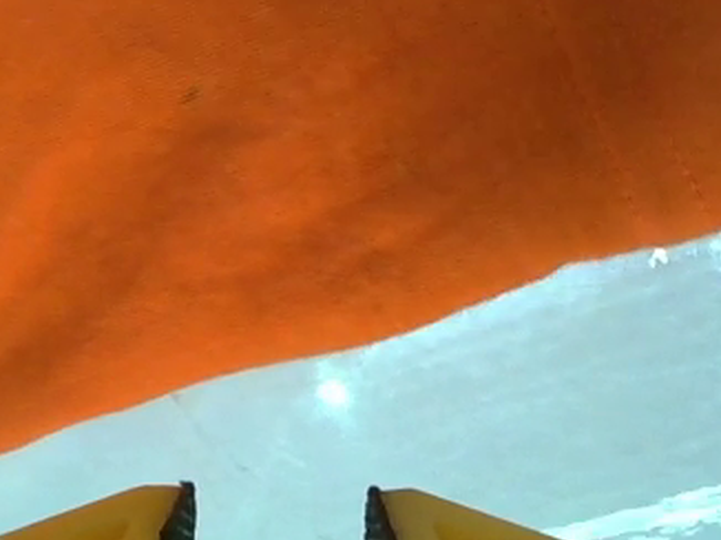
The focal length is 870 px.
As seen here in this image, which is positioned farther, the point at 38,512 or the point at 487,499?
the point at 38,512

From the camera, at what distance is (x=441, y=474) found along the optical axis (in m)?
0.175

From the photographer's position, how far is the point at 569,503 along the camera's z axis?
0.170 m

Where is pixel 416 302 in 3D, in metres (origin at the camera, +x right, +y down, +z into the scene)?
(0.009, 0.005, 0.147)

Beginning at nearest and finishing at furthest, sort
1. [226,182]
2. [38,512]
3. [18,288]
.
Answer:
[226,182]
[18,288]
[38,512]

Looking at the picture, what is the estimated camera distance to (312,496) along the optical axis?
0.624ft

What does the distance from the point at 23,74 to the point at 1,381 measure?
0.079 meters

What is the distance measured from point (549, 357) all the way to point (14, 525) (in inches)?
6.36

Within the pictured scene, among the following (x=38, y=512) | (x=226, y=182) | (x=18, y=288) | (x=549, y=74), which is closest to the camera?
(x=549, y=74)

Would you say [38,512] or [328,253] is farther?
[38,512]

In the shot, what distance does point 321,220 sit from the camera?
14.4 cm

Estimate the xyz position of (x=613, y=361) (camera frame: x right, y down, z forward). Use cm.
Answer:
(4.1, 1.5, 14.8)

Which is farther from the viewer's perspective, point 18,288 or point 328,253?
point 18,288

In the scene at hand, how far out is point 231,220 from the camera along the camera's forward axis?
14.9cm

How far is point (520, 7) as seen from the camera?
0.116m

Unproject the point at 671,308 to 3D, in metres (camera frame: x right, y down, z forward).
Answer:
(0.047, 0.006, 0.139)

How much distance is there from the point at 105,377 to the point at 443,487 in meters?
0.072

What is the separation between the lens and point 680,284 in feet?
0.446

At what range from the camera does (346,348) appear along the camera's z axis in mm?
156

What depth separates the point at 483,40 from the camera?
0.394 feet

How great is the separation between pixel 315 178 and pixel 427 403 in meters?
0.050

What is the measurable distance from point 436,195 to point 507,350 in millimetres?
33

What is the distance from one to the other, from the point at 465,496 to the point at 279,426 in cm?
3.9
